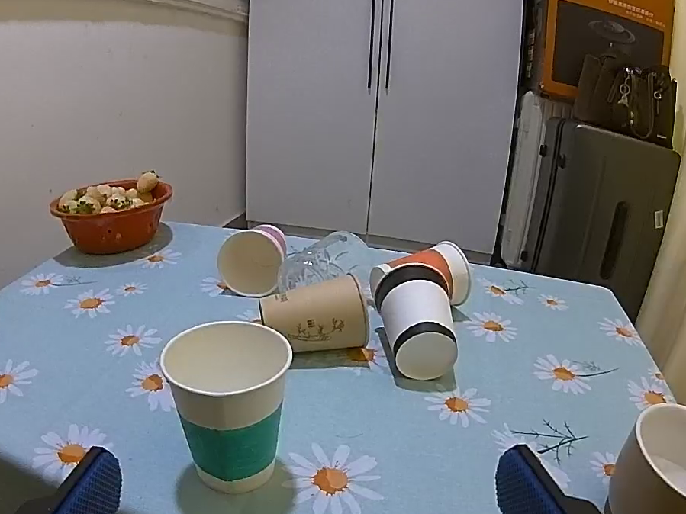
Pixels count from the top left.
Could you tell me whether the teal-banded paper cup at x=229, y=405 would fit into a gap 0.031 m wide? (yes/no)
No

Any idea how wide the pink-based cup at x=252, y=260 is? [metres]
Something like 0.075 m.

Between the pink-based cup at x=252, y=260 and the teal-banded paper cup at x=229, y=405, what's closest to the camera?
The teal-banded paper cup is closer to the camera.

Can you measure the suitcase at x=601, y=214 to the brown paper cup at x=319, y=317? [metres]
roughly 1.054 m

